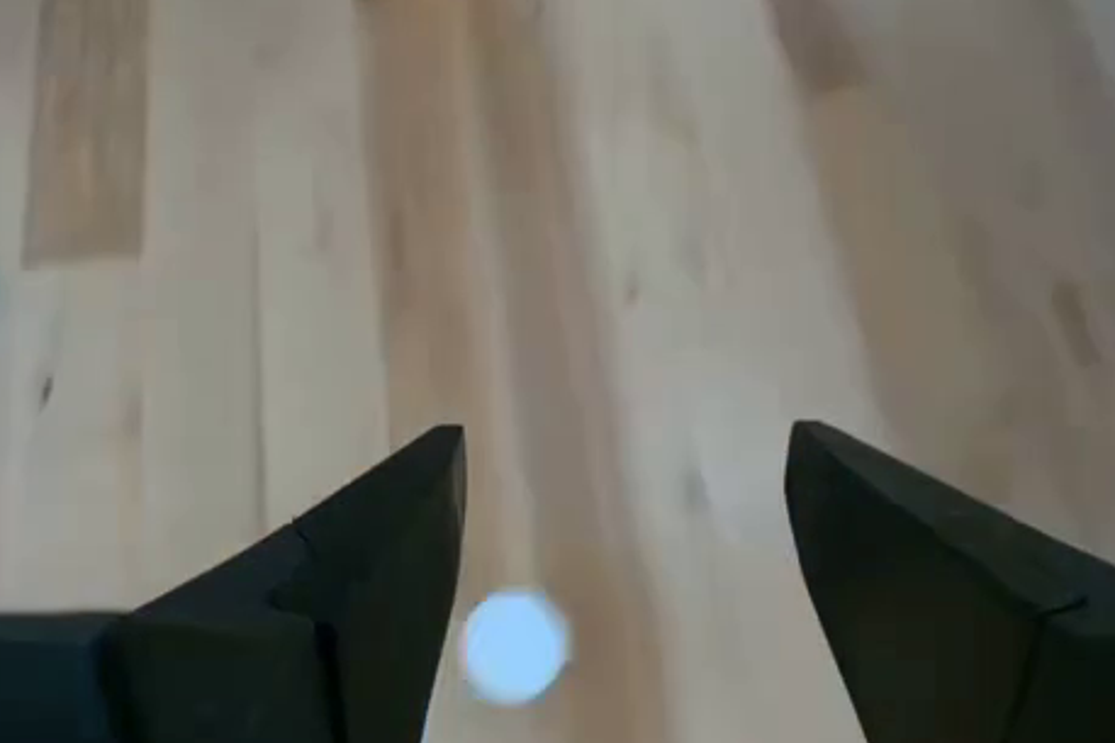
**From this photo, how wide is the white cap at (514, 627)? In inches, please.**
Around 1.0 in, I'd say.

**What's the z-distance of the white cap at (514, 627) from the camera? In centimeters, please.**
It's 19.4 cm away.

